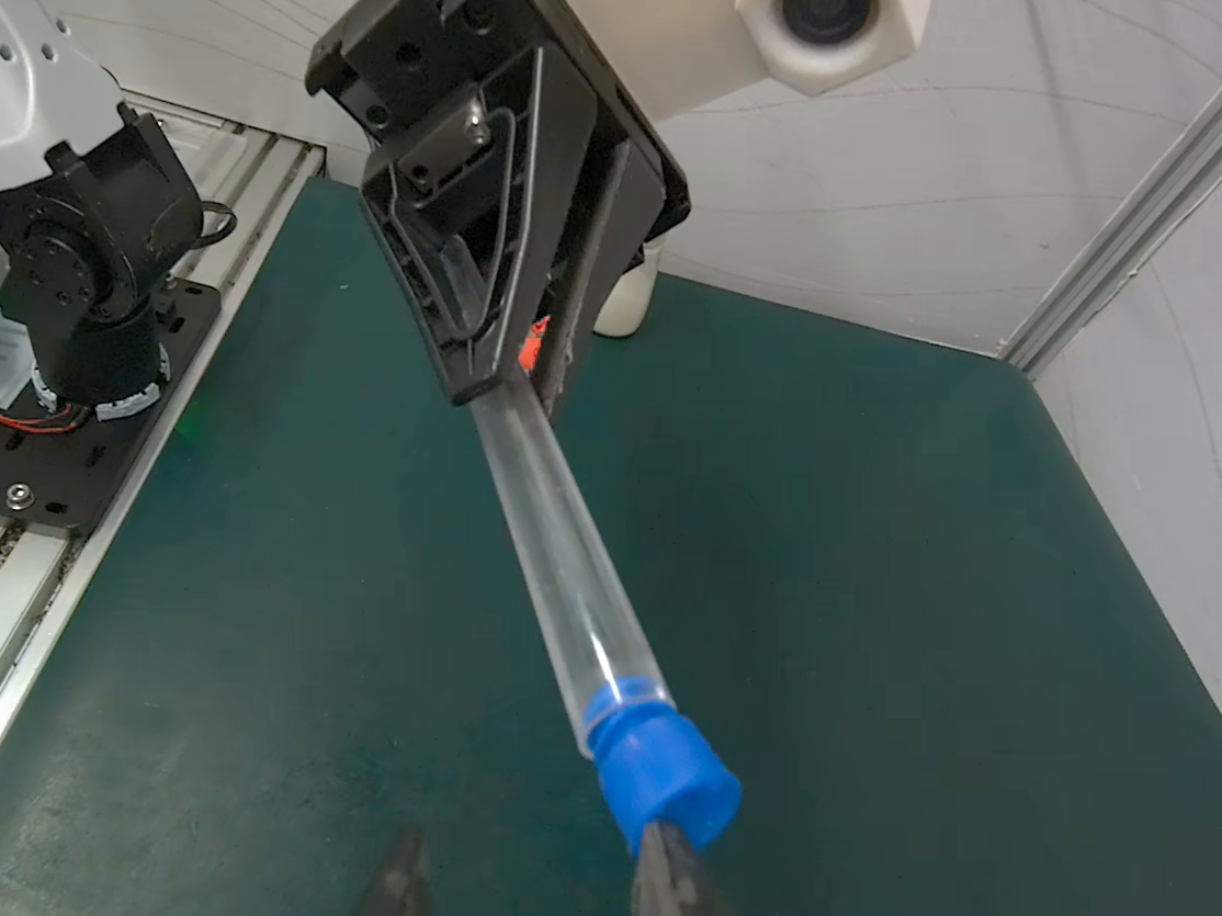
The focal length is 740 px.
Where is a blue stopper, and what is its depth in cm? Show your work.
Pixel: (662, 775)
Endpoints: (602, 794), (705, 741)
Span in the image = √((705 - 602)² + (794 - 741)²) = 116 px
True span ≈ 1.5 cm
Distance from the camera = focal length · true span / span in the image = 740 · 1.5 / 116 = 9.6 cm
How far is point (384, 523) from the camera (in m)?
0.444
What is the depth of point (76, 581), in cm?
37.1
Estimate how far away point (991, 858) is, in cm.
40.9
